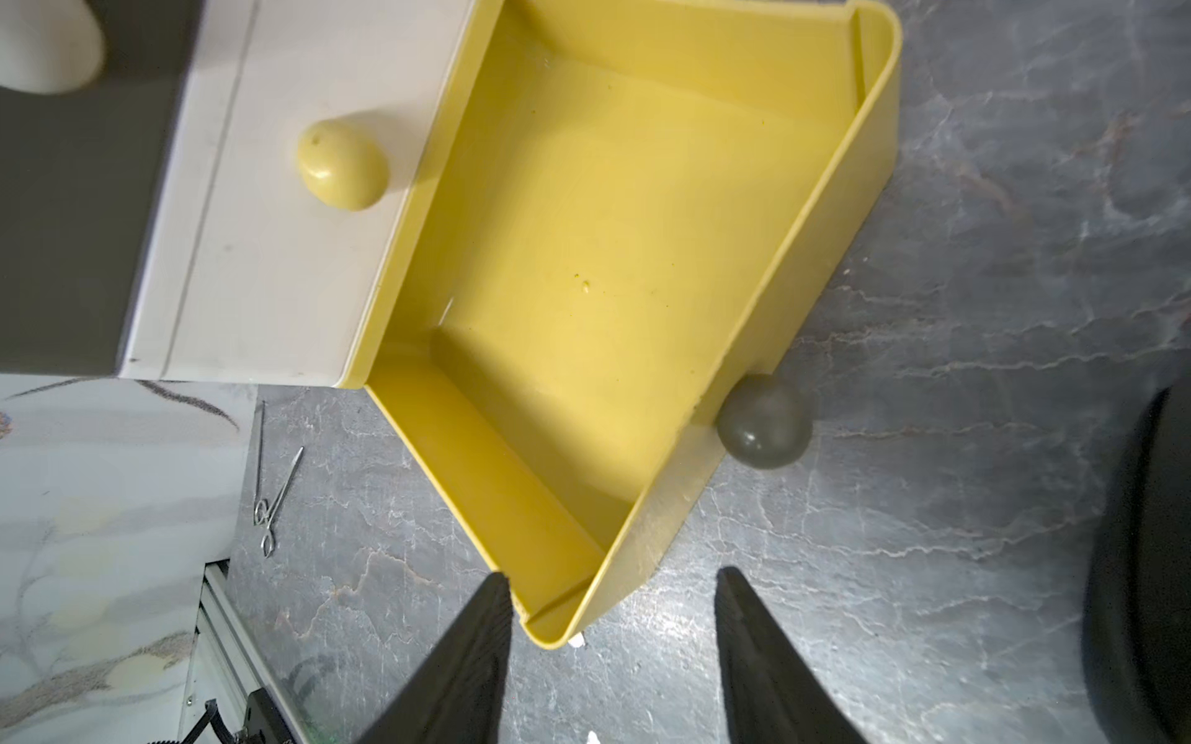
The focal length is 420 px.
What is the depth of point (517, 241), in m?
0.22
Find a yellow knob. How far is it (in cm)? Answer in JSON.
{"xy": [341, 156], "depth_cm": 13.6}
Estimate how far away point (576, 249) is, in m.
0.20
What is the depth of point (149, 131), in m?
0.12
